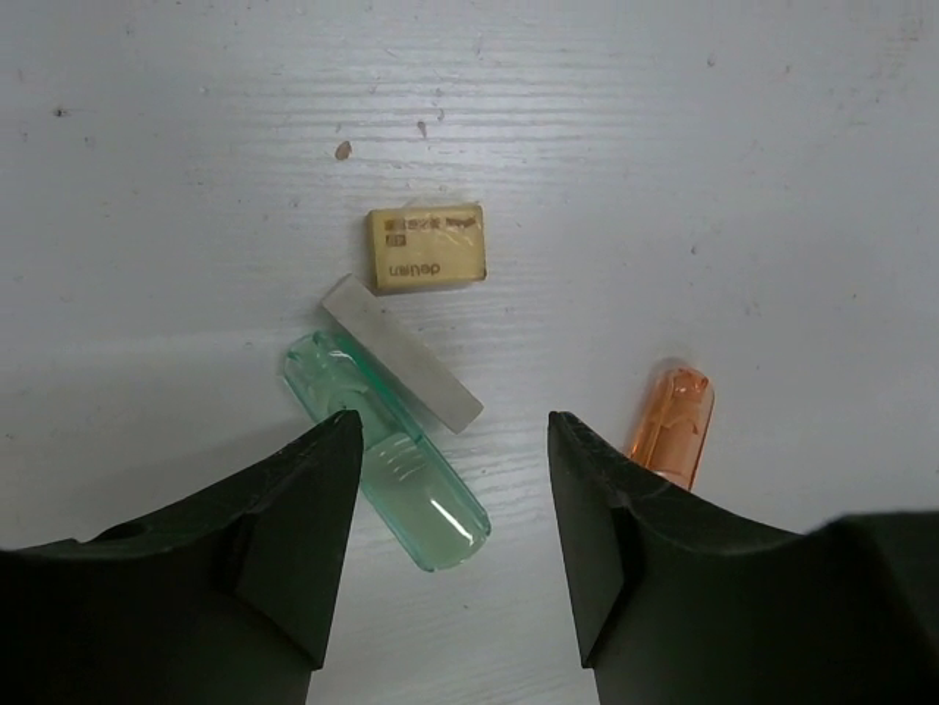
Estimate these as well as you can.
Operator: If a hook dragged the orange tube horizontally until it lined up with the picture's centre, would it move right or left?
Robot: left
Operator: Which sideways direction, right or left, would not bring the gripper nearer to the orange tube as the camera sees it?
Robot: left
